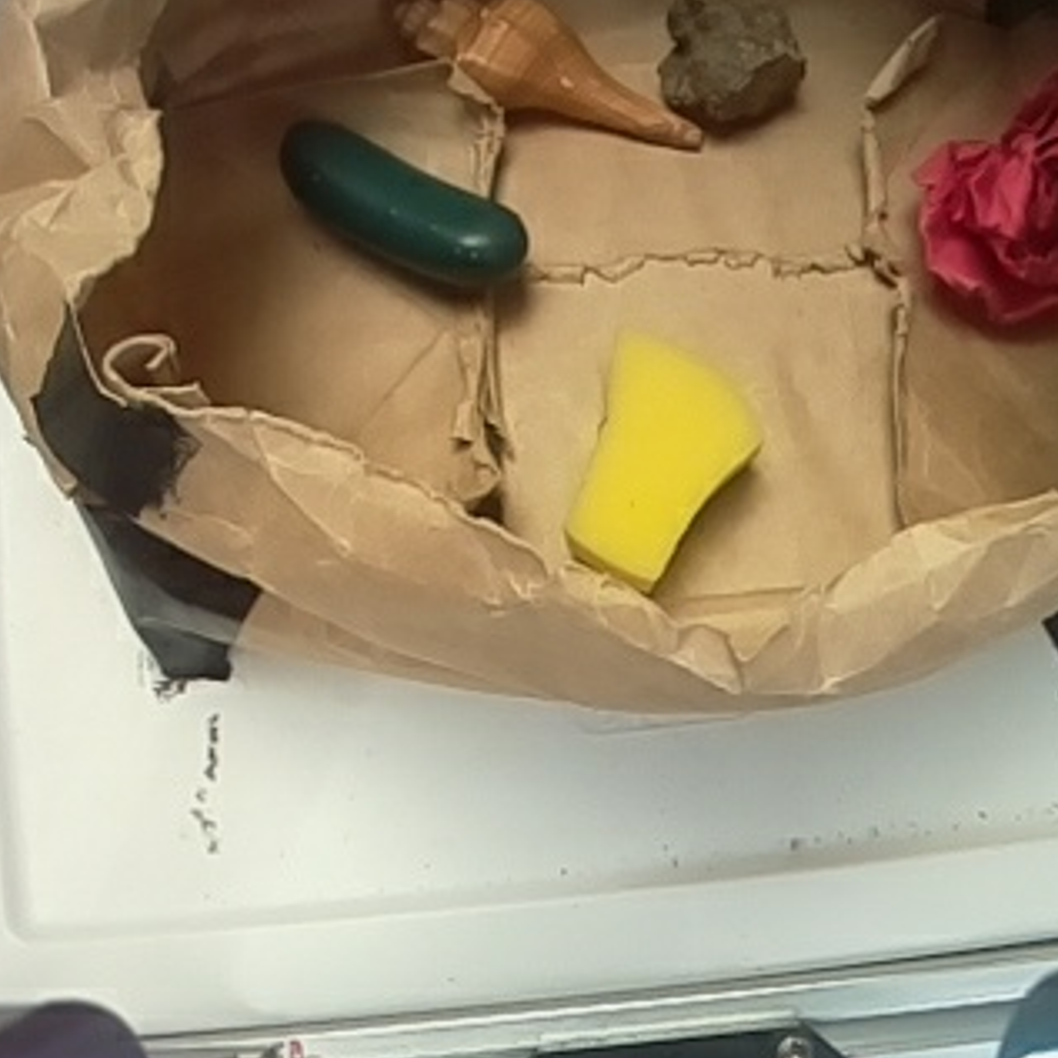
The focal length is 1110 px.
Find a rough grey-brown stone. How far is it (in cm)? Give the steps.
Location: (729, 65)
Edge pixels: (673, 48), (797, 88)
Apparent size = √((797 − 673)² + (88 − 48)²) = 130 px
Real size ≈ 3.4 cm
Depth = focal length × real size ÷ apparent size = 1110 × 3.4 ÷ 130 = 29.0 cm
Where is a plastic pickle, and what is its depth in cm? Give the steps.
Location: (402, 205)
Edge pixels: (375, 260), (420, 170)
Apparent size = √((420 − 375)² + (260 − 170)²) = 101 px
Real size ≈ 2.5 cm
Depth = focal length × real size ÷ apparent size = 1110 × 2.5 ÷ 101 = 27.5 cm
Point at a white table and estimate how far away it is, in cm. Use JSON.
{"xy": [632, 839], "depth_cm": 28.3}
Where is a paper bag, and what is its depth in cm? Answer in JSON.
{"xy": [535, 622], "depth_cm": 16.7}
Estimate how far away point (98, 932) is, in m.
0.288
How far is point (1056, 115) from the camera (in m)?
0.250
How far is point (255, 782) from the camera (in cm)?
29.0
